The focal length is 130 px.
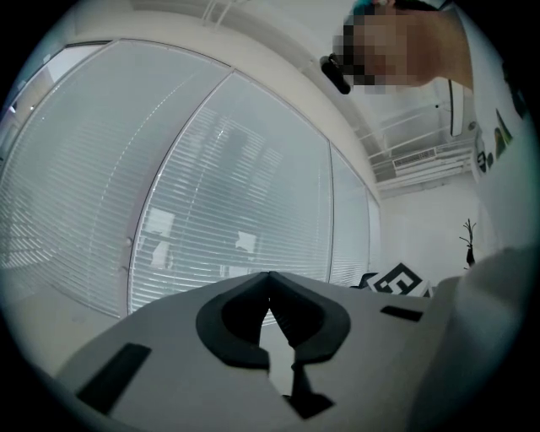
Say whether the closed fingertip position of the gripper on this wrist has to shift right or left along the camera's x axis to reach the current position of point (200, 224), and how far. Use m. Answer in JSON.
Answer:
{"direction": "left", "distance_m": 0.279}

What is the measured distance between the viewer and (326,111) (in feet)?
4.585

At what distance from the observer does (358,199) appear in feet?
4.688

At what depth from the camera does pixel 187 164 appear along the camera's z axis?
17.56 inches

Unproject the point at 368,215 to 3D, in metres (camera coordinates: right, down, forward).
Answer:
(1.461, -0.003, 1.635)

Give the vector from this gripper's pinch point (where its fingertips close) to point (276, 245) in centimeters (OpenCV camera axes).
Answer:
(2.1, 9.7, 53.1)

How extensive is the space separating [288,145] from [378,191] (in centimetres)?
299.6

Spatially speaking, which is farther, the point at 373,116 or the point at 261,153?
the point at 373,116

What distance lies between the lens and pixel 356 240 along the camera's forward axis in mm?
1236

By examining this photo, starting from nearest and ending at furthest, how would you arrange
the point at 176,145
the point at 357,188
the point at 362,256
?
the point at 176,145, the point at 362,256, the point at 357,188

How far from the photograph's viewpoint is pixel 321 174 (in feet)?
3.244

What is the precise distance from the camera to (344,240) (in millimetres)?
1057

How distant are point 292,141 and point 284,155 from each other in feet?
0.589

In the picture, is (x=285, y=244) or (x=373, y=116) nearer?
(x=285, y=244)

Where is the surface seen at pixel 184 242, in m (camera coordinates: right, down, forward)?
(-0.318, 0.099, 0.412)

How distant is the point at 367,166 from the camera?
84.79 inches

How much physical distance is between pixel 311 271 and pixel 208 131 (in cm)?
98.3

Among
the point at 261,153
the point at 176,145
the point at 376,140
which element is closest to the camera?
the point at 176,145

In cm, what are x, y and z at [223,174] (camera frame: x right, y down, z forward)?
(-21.0, -18.5, 53.0)

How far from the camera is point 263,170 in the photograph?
25.92 inches

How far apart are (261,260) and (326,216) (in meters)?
0.621

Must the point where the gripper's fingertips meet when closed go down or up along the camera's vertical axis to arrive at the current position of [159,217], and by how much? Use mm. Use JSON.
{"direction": "up", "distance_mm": 48}

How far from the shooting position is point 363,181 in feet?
5.670

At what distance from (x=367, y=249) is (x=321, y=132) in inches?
61.98

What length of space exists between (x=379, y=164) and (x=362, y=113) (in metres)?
1.390

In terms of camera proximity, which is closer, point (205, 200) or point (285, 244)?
point (205, 200)

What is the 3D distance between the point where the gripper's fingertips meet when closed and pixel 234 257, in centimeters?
45.2
